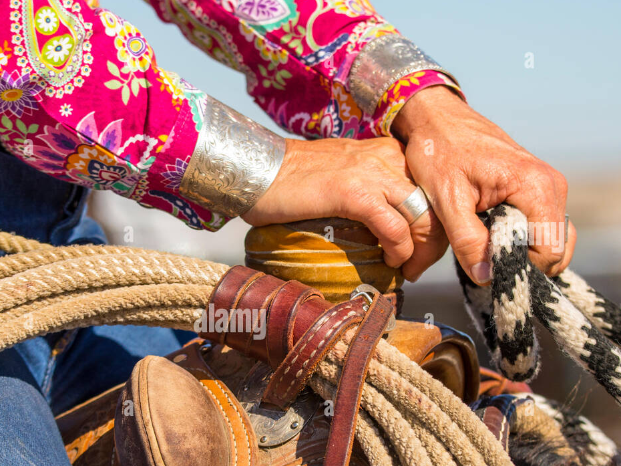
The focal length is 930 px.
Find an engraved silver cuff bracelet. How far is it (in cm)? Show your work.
Pixel: (230, 161)
Opposite edges: (215, 211), (246, 116)
Apparent size = √((246 - 215)² + (211 - 116)²) = 100 px
Physical size ≈ 6.0 cm
Distance from the camera = focal length × physical size / apparent size = 930 × 6.0 / 100 = 55.8 cm
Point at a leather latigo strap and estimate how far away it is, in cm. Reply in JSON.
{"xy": [293, 370], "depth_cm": 51.8}
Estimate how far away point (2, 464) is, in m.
0.518
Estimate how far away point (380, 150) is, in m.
0.563
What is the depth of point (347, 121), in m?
0.650
